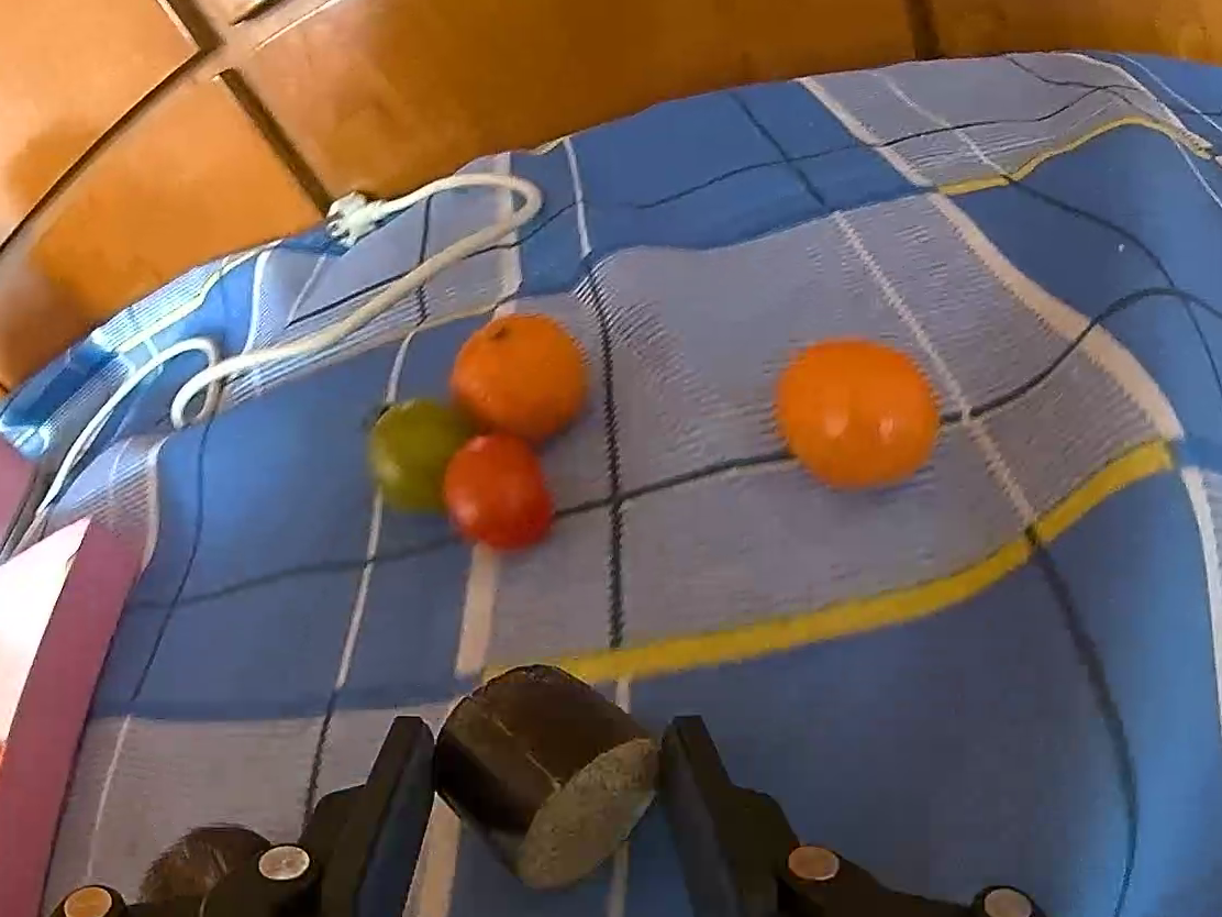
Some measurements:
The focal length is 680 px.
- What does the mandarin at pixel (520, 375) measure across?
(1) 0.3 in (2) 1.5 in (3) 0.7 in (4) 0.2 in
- (2)
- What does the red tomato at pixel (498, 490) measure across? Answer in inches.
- 1.0 in
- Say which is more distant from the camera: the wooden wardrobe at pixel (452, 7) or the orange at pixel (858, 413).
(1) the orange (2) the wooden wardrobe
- (2)
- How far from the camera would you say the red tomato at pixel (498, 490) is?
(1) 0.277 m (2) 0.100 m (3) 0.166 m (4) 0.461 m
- (3)
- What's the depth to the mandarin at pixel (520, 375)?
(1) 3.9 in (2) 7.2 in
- (2)
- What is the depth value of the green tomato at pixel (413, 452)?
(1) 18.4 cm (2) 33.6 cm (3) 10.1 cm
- (1)
